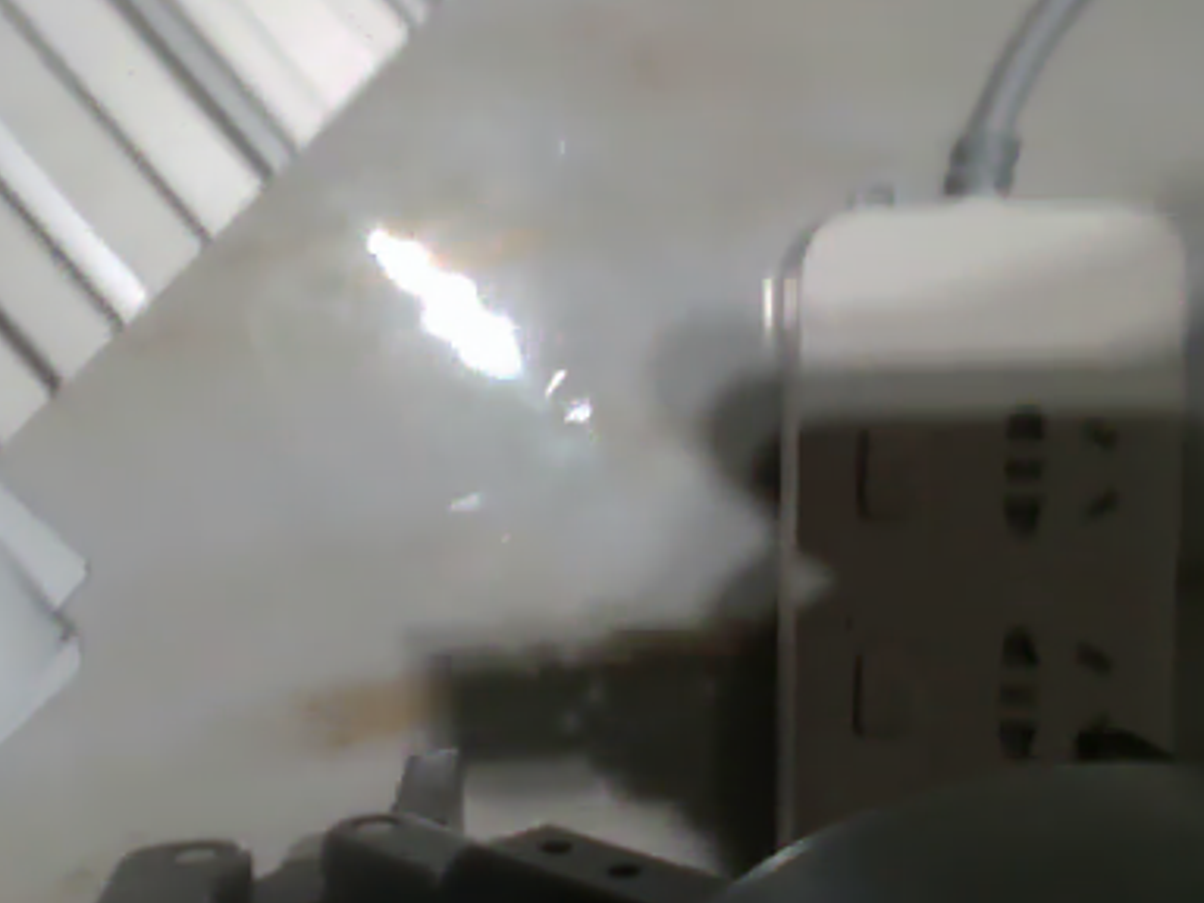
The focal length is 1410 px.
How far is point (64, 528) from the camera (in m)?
0.315
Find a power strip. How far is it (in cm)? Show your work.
Position in the image: (986, 311)
Edges: (788, 517), (1177, 517)
Size in pixels = 1177 - 788 = 389 px
Actual size ≈ 7.5 cm
Distance from the camera = focal length * actual size / size in pixels = 1410 * 7.5 / 389 = 27.2 cm
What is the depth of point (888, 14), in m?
0.303
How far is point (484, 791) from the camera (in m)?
0.313
